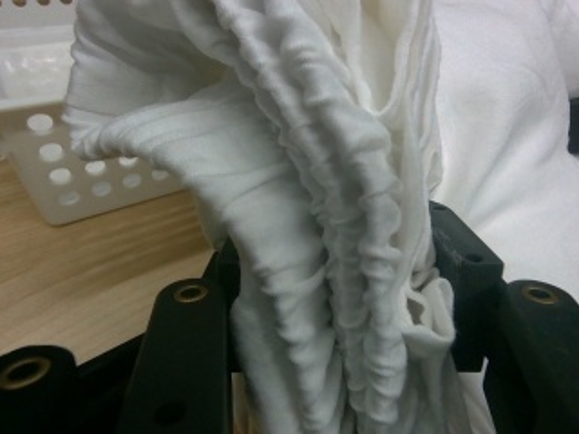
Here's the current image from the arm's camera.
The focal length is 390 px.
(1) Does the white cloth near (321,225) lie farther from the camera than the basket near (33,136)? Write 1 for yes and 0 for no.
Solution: 0
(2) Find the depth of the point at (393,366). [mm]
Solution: Close to 73 mm.
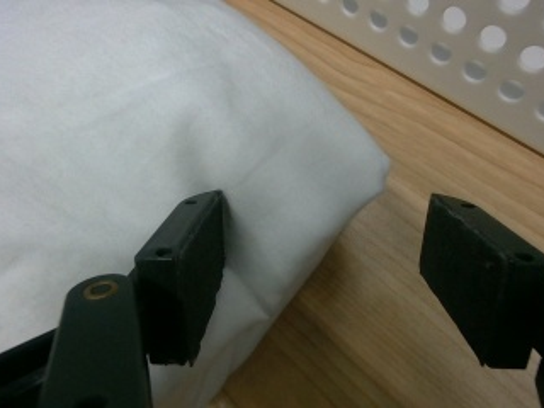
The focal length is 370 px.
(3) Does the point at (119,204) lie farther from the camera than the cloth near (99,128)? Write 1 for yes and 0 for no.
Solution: 0
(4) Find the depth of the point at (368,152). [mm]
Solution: Close to 109 mm.
